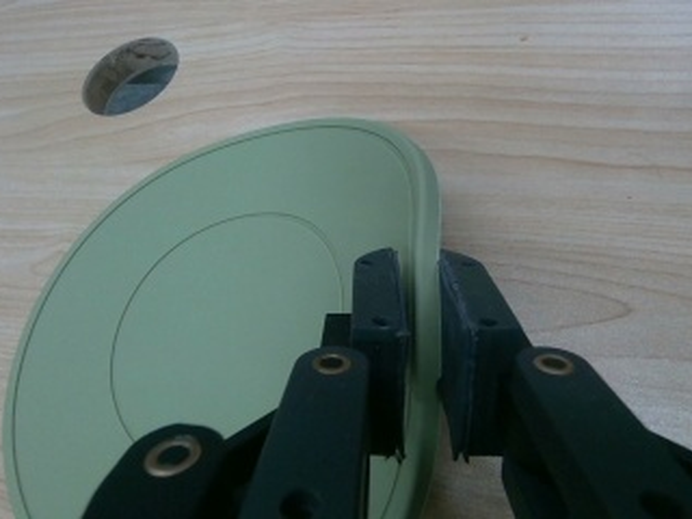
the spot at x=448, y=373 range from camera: 9 cm
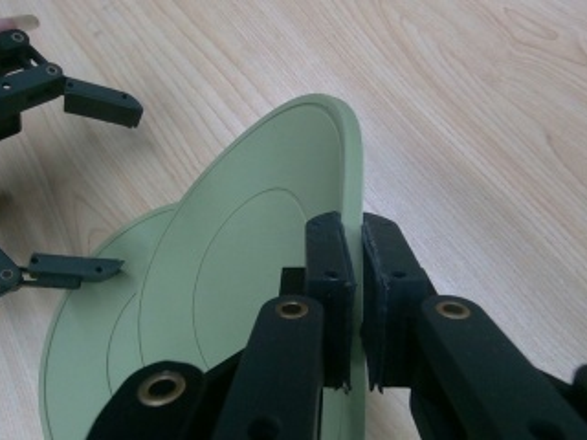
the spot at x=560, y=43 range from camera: 22 cm
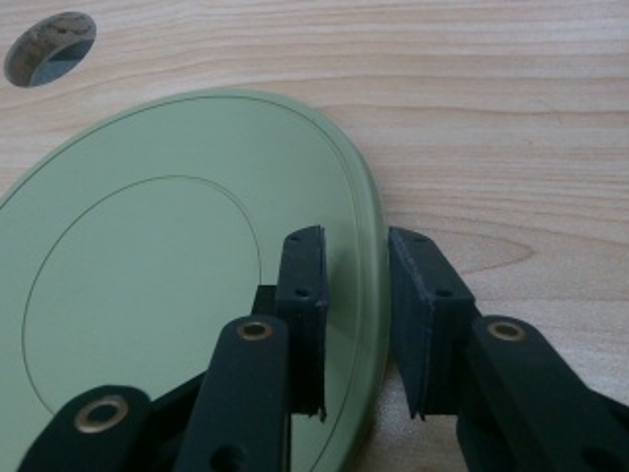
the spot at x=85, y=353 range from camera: 13 cm
